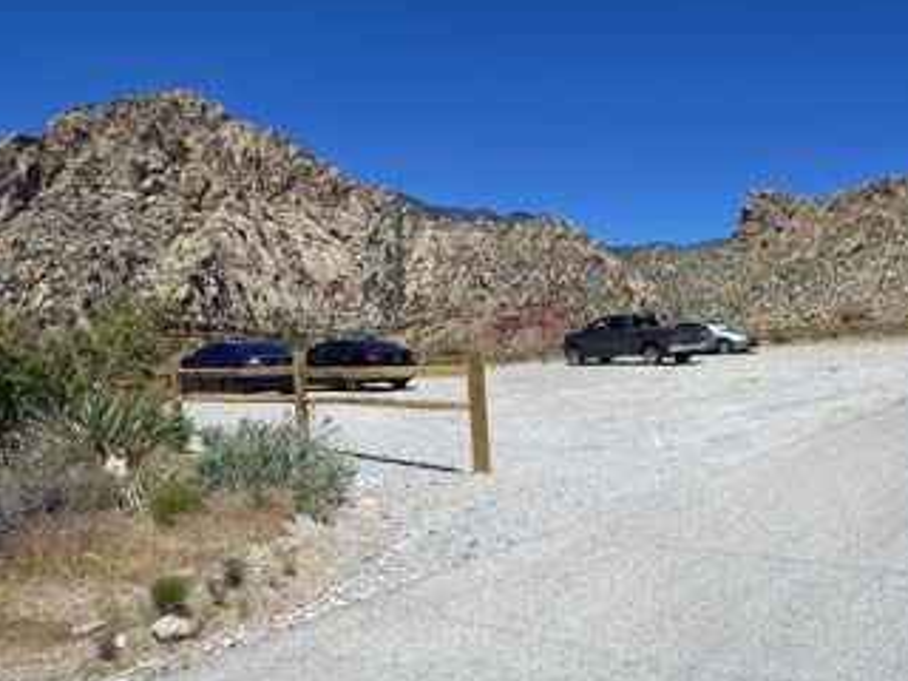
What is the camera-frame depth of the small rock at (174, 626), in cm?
482.0
